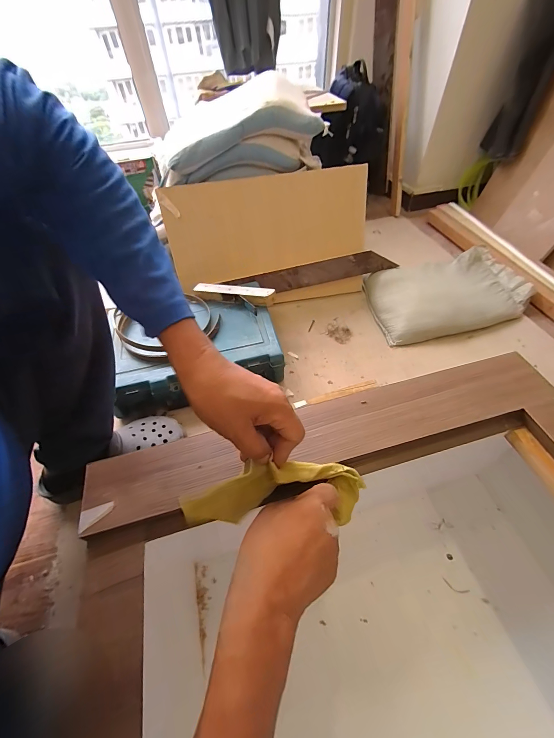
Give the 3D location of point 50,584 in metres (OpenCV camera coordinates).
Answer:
(-0.385, 0.368, 0.514)

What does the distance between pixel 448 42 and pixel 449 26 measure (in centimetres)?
3.6

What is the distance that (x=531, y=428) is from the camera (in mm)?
386

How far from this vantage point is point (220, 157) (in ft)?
2.39

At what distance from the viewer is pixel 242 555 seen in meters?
0.27

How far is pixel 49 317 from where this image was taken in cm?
36.2

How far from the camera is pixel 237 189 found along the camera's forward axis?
2.563 ft

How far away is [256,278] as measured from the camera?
2.876ft

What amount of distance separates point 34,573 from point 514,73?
1902 millimetres

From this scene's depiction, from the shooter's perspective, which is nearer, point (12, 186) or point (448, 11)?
point (12, 186)

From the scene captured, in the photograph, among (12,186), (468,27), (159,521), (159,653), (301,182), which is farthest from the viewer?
(468,27)

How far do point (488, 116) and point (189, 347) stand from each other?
1.54 metres

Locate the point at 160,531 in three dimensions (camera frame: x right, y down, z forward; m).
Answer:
(-0.133, 0.186, 0.345)

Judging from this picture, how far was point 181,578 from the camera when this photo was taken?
49.5 cm

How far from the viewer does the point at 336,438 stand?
1.261 feet

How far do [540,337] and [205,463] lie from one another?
931 mm

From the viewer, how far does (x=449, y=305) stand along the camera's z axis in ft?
2.69

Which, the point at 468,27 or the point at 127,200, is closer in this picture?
the point at 127,200

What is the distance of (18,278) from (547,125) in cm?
143.8

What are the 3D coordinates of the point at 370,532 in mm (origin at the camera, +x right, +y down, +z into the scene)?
(161, 283, 521)

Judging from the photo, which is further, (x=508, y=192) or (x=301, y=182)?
(x=508, y=192)

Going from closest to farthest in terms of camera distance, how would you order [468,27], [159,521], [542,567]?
[159,521], [542,567], [468,27]

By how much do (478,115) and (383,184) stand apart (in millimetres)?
383
